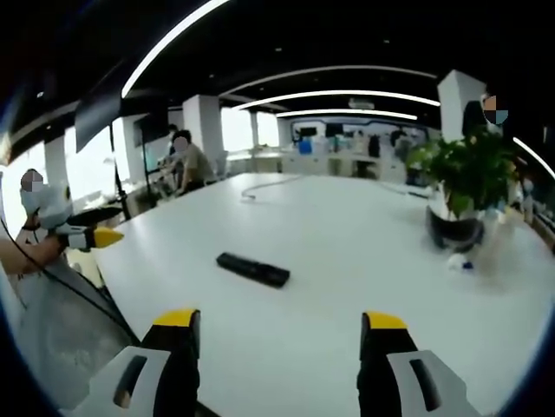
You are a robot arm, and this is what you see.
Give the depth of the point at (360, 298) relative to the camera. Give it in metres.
Close to 0.249 m.
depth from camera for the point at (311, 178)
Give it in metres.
Approximately 1.017 m.
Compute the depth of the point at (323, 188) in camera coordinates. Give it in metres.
The camera is 0.815 m from the point at (323, 188).
